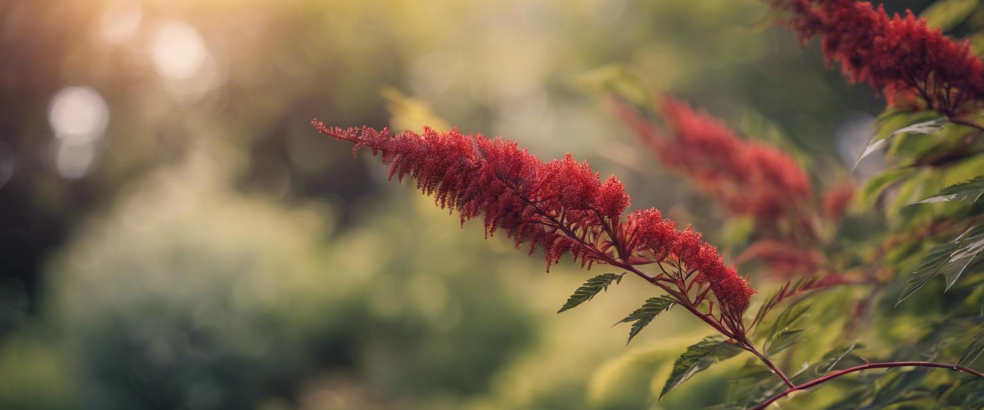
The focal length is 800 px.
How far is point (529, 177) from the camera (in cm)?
29.2
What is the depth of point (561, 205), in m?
0.292
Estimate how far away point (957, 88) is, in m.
0.348
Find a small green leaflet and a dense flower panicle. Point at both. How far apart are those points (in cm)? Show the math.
Small green leaflet: at (904, 130), depth ≈ 30.0 cm
Dense flower panicle: at (544, 204), depth ≈ 29.2 cm
Offset across the image ≈ 13.8 cm
Depth offset = 30.0 − 29.2 = 0.8 cm
Total distance = √(offset across the image² + depth offset²) = √(13.8² + 0.8²) = 13.8 cm
